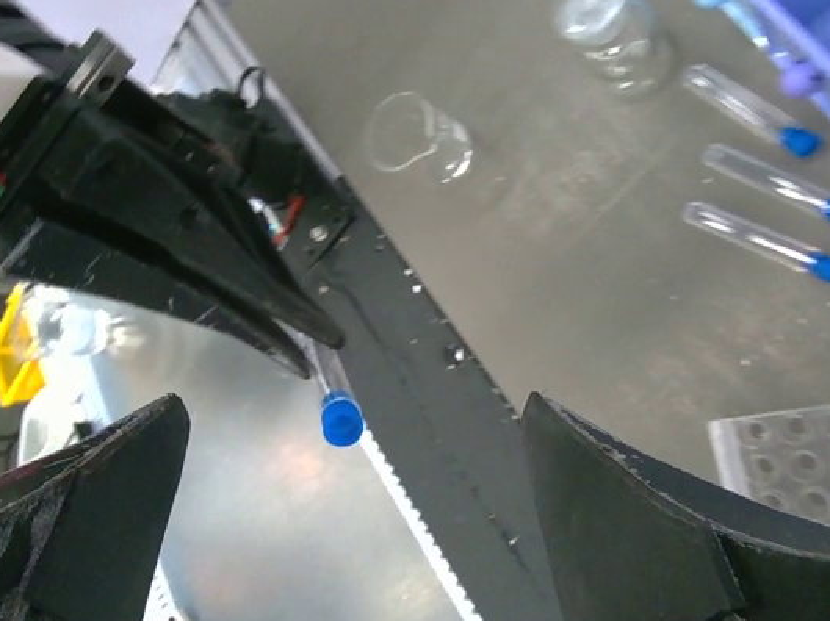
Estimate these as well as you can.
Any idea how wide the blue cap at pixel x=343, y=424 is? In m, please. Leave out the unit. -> 0.013
